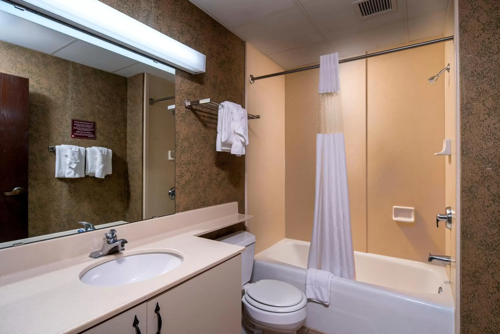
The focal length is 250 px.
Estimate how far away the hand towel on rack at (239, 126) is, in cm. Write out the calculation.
Opposite edges: (239, 104), (239, 155)
Actual size ≈ 37.5 cm
Size in pixels = 155 - 104 = 51 px
Depth = focal length * actual size / size in pixels = 250 * 37.5 / 51 = 183.8 cm
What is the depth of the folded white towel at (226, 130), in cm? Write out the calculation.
Opposite edges: (227, 101), (224, 151)
Actual size ≈ 36.2 cm
Size in pixels = sqrt((227 - 224)^2 + (151 - 101)^2) = 50 px
Depth = focal length * actual size / size in pixels = 250 * 36.2 / 50 = 181.0 cm
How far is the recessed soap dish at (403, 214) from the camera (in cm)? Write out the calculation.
Opposite edges: (392, 214), (415, 214)
Actual size ≈ 21.0 cm
Size in pixels = 415 - 392 = 23 px
Depth = focal length * actual size / size in pixels = 250 * 21.0 / 23 = 228.3 cm
